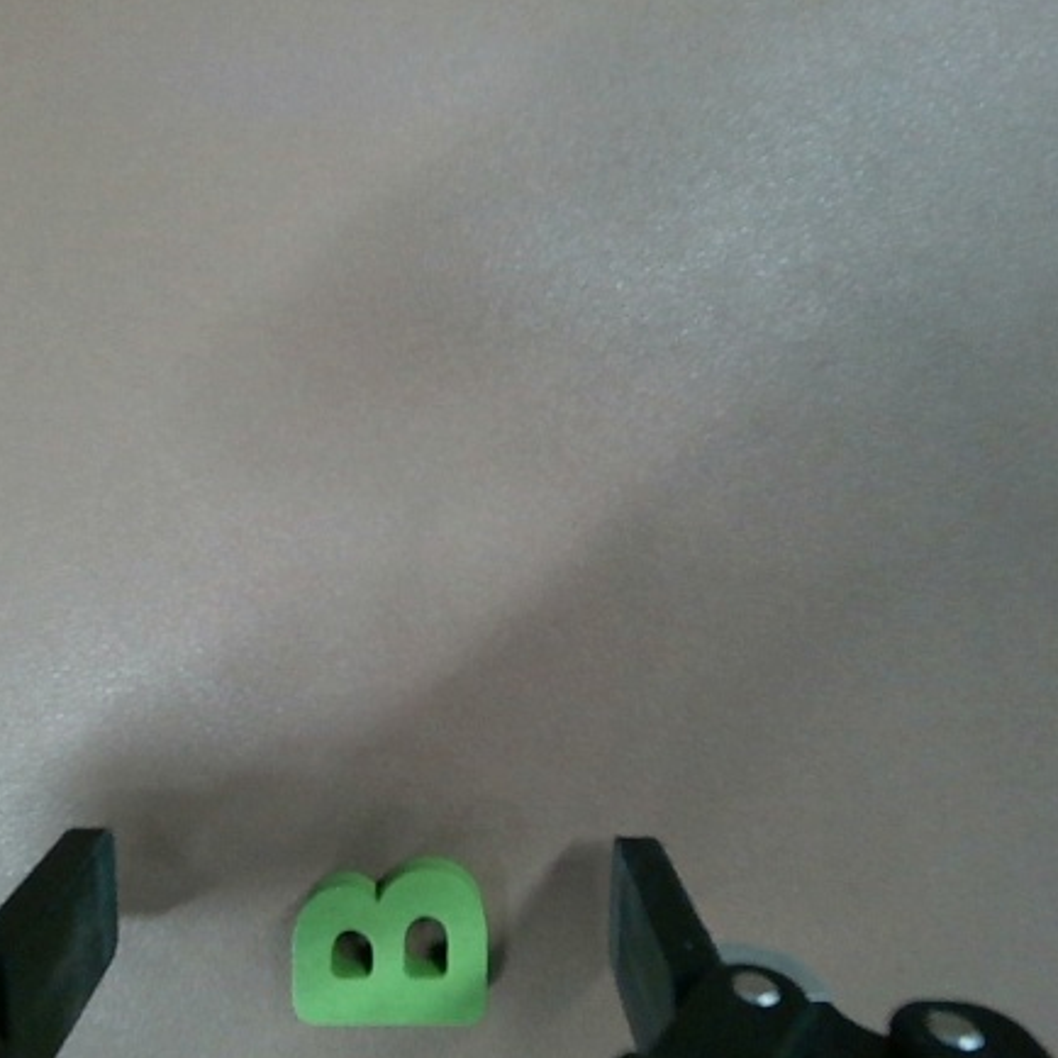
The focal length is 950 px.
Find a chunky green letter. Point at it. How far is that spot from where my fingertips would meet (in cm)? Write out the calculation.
Where the fingertips would meet: at (362, 889), depth ≈ 16.4 cm
Chunky green letter: at (362, 973), depth ≈ 15.1 cm
Ahead = object depth − fingertip depth = 15.1 − 16.4 = -1.3 cm
Right of the fingertips ≈ 0.1 cm
Down from the fingertips ≈ 0.9 cm
Total distance = √(ahead² + right² + down²) = √((-1.3)² + 0.1² + 0.9²) = 1.6 cm
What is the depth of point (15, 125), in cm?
15.9
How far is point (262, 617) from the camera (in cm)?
15.9
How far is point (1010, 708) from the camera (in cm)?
15.9
